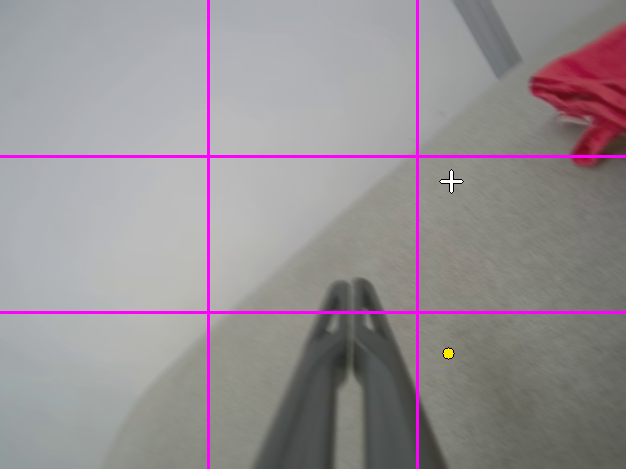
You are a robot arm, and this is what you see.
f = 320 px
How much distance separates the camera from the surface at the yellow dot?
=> 187 mm from the camera.
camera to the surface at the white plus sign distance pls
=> Looks like 286 mm.
